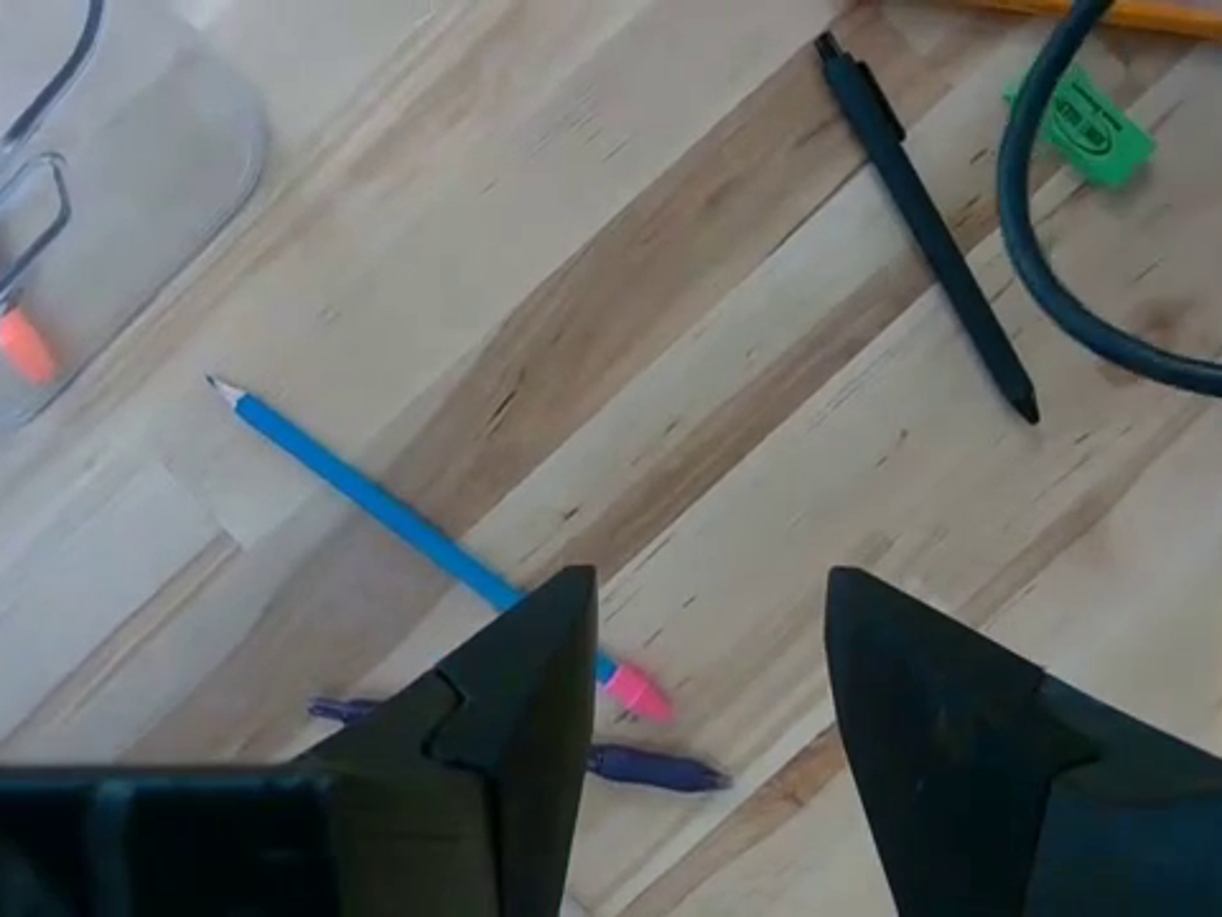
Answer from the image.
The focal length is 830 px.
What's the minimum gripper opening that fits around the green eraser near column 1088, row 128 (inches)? 0.9
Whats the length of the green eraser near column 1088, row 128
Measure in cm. 3.7
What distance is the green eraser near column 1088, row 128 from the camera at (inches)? 10.8
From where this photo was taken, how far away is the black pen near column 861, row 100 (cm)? 27.1
